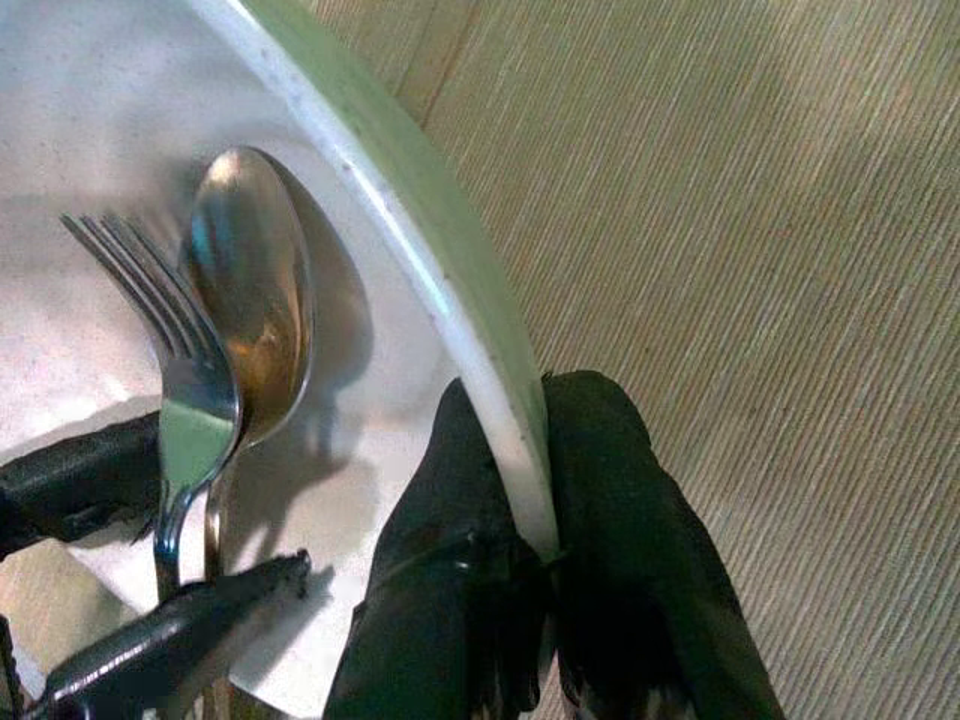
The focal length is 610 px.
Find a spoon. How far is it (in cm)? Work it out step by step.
Pixel: (245, 254)
Edge pixels: (216, 160), (291, 411)
Size in pixels = √((291 − 216)² + (411 − 160)²) = 262 px
Real size ≈ 5.3 cm
Depth = focal length × real size ÷ size in pixels = 610 × 5.3 ÷ 262 = 12.3 cm
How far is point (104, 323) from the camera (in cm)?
15.4
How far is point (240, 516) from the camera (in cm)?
15.1
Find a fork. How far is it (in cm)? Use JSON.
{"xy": [201, 411], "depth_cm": 13.1}
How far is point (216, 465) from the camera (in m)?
0.13
